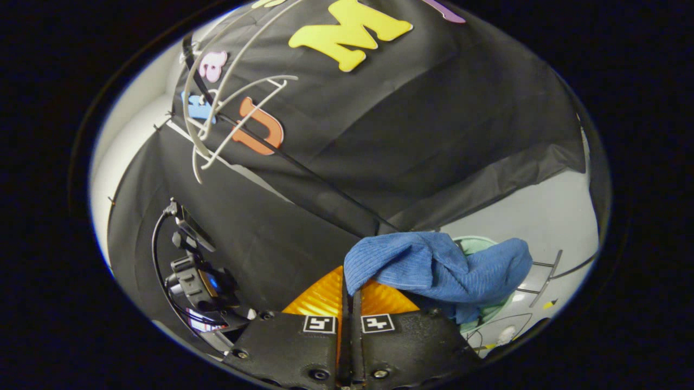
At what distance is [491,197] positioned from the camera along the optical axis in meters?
0.629

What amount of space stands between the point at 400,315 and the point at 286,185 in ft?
3.225

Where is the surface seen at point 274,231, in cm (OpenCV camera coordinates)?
(-42.3, 20.6, 91.7)

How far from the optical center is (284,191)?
0.986m

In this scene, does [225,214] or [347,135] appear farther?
[225,214]

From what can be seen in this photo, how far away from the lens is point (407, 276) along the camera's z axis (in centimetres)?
11.1

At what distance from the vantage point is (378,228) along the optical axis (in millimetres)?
1181

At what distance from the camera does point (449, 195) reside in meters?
0.784

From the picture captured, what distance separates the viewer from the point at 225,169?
0.723 metres

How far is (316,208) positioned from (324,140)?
0.538 meters

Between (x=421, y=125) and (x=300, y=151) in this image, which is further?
(x=300, y=151)

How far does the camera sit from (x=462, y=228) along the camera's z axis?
0.747 meters

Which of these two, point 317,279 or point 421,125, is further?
point 317,279

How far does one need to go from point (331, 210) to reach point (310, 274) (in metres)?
0.532

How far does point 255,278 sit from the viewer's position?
0.928 meters

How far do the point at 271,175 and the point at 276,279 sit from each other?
77.8 cm

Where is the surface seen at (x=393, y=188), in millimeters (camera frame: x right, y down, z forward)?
(213, -57, 811)

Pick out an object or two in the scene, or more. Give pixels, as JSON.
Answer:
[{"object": "thin black pole", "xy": [304, 169]}, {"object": "blue cloth", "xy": [439, 265]}, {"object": "hamper", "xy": [471, 244]}]
